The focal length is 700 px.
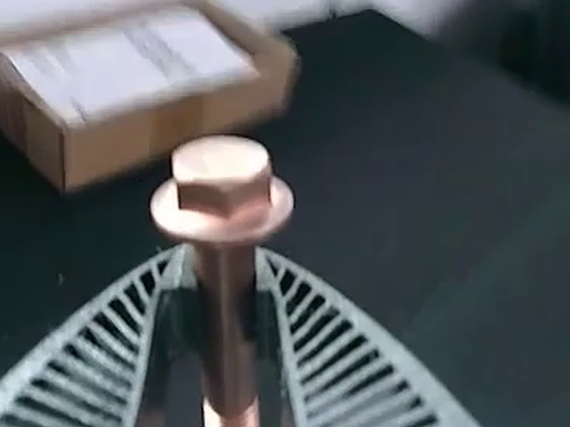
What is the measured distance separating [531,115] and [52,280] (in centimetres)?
33.1

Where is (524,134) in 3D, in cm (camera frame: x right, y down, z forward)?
(15.6, -5.2, 46.1)

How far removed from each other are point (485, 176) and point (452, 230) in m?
0.06

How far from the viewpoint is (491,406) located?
318mm

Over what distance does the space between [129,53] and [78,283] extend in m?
0.18

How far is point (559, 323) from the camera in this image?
358 millimetres

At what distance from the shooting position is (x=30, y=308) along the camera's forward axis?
30.7 centimetres

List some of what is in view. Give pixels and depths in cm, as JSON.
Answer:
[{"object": "copper bolt", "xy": [222, 323], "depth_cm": 12.3}]

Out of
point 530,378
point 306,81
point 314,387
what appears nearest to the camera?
point 314,387

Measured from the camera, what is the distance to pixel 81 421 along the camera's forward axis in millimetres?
91

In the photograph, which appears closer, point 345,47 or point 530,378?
point 530,378

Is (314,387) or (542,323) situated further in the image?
(542,323)

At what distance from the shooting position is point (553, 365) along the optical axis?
0.34m

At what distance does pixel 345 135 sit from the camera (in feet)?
1.40

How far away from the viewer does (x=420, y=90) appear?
47.5 centimetres

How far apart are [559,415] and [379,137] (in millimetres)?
186

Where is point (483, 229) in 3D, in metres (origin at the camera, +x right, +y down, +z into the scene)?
(0.110, 0.008, 0.393)

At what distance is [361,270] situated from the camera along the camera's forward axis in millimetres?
357
